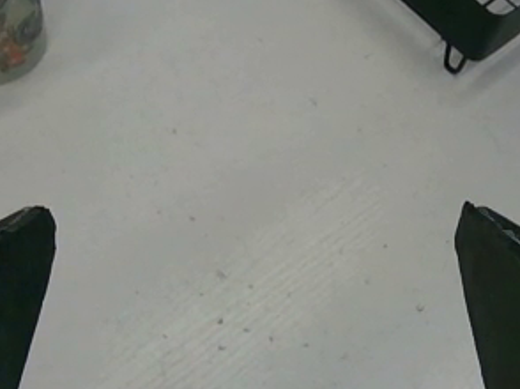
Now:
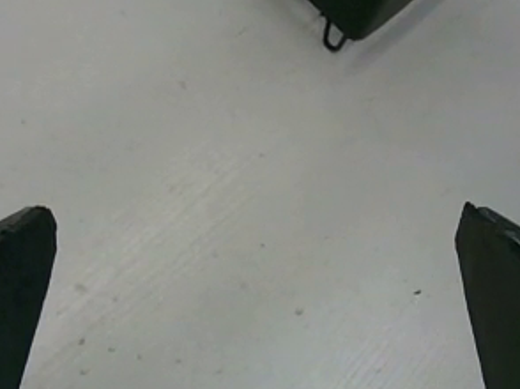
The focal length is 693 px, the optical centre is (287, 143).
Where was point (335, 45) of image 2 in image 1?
[455, 67]
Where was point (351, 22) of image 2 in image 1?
[470, 42]
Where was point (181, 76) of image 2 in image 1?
[312, 94]
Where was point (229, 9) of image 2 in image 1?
[356, 36]
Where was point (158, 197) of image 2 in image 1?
[290, 198]
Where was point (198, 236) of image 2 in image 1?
[326, 234]
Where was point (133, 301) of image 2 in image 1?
[266, 289]
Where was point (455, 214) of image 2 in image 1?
out of view
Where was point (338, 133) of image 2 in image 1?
[459, 147]
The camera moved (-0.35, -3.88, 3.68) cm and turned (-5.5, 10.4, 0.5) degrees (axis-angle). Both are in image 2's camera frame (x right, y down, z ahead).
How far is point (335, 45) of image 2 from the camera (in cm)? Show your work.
In image 1: (455, 67)
Lens distortion: small
Corrected for the turn = (455, 67) rotated by (5.5, -10.4, -0.5) degrees = (327, 1)
Parallax in y = 1 - 45 = -44 px
Pixels from centre = 1 - 143 = -142 px
Depth = (focal length * move down - pixels from centre * move ahead) / parallax = (693 * (-3.88) - (-142) * 3.68) / (-44) = (-2688.84 - (-522.56)) / (-44) = -2166.28 / (-44) = 49.2 cm
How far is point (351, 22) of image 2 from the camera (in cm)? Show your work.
In image 1: (470, 42)
Lens distortion: small
Corrected for the turn = (470, 42) rotated by (5.5, -10.4, -0.5) degrees = (341, -24)
Parallax in y = -24 - 22 = -46 px
Pixels from centre = -24 - 143 = -167 px
Depth = (focal length * move down - pixels from centre * move ahead) / parallax = (693 * (-3.88) - (-167) * 3.68) / (-46) = (-2688.84 - (-614.56)) / (-46) = -2074.28 / (-46) = 45.1 cm
